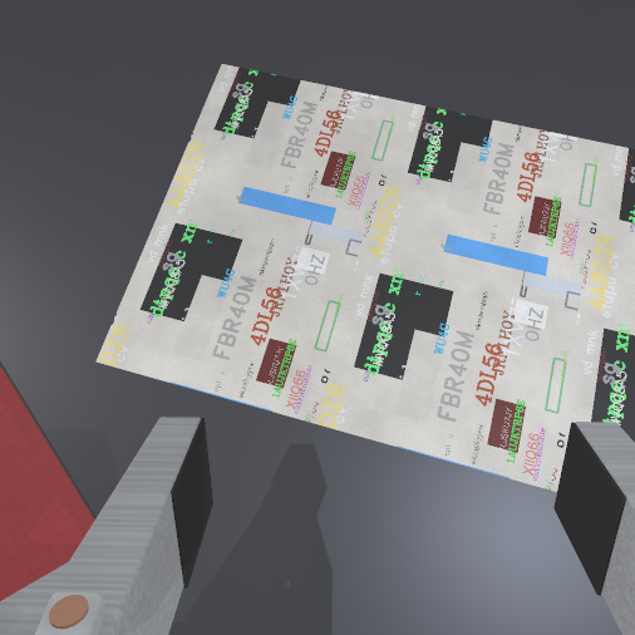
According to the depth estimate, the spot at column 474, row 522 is 10.7in from the camera.
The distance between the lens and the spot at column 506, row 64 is 14.1in.
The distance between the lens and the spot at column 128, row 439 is 11.6in.
